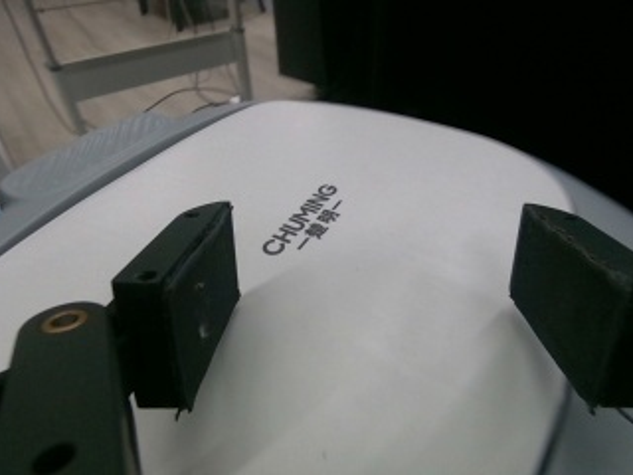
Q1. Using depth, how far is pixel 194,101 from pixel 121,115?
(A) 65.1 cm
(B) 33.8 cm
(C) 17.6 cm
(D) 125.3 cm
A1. B

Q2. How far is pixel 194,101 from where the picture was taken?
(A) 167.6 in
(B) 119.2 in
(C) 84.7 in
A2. C

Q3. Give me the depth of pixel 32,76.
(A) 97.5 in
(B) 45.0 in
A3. A

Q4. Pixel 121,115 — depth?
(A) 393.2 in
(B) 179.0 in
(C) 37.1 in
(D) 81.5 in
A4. D

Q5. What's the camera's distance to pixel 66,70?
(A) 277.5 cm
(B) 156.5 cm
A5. B

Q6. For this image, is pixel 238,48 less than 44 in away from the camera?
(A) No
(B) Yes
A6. A

